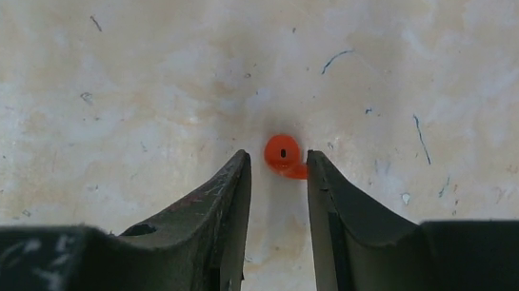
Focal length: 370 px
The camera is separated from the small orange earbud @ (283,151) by 159 millimetres.
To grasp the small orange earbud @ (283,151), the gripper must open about 15 millimetres.
